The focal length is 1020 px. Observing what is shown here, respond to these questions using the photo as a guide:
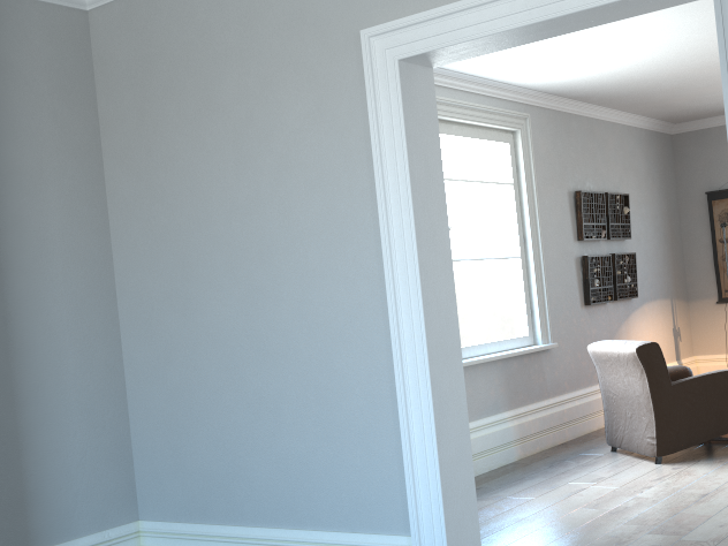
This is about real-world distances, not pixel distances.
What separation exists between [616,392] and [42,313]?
13.3ft

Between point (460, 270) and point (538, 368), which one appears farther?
point (460, 270)

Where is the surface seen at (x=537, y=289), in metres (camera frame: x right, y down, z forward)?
(1.33, 0.13, 7.76)

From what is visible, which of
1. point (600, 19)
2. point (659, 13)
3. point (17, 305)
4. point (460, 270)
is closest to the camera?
point (600, 19)

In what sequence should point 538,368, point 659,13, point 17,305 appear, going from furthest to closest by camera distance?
point 538,368
point 659,13
point 17,305

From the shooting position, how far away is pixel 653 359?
21.2 ft

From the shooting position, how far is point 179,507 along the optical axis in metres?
4.46

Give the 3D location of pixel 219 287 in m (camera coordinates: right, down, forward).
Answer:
(-0.59, 0.06, 4.26)

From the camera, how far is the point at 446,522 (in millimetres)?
3609

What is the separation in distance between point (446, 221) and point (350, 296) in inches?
17.9

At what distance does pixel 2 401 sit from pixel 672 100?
6.64 m

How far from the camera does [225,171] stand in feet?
13.8

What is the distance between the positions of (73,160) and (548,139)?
4.60 metres

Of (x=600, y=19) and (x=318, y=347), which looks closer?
(x=600, y=19)

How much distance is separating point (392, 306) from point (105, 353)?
1.55 meters

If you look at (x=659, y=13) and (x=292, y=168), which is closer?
(x=292, y=168)

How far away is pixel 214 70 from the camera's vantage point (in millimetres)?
4227

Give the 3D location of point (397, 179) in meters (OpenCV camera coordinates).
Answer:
(0.12, -0.34, 3.66)

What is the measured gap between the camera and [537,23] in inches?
131

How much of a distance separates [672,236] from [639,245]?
87cm

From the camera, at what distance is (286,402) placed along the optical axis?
4.06 meters

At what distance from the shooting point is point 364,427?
12.5 feet

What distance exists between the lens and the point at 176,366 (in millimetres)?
4433
